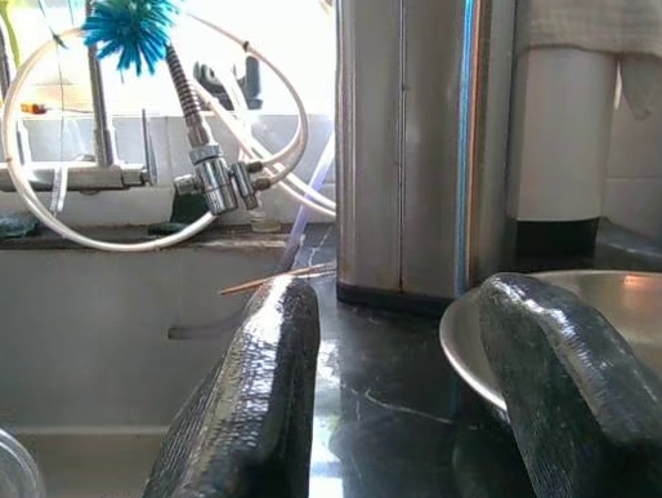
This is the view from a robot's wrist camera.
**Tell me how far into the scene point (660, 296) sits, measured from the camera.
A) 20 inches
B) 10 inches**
B

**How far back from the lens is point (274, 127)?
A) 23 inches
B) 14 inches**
A

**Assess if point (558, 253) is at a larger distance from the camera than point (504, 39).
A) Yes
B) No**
A

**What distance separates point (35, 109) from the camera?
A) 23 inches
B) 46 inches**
A

